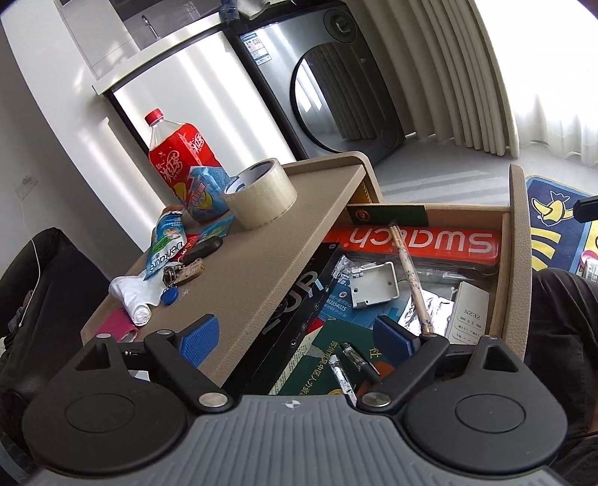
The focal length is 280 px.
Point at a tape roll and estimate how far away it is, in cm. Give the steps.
Position in the image: (260, 194)
Endpoints: (231, 211), (288, 177)
Size in the image = √((288 − 231)² + (211 − 177)²) = 66 px
Physical size ≈ 8.5 cm
Depth = focal length × physical size / size in the image = 280 × 8.5 / 66 = 36.1 cm
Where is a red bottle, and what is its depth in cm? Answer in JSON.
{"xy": [181, 156], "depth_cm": 38.6}
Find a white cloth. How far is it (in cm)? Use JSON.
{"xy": [135, 292], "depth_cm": 34.5}
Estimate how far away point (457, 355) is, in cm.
7.9
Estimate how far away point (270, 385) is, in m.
0.255
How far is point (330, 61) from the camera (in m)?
0.966
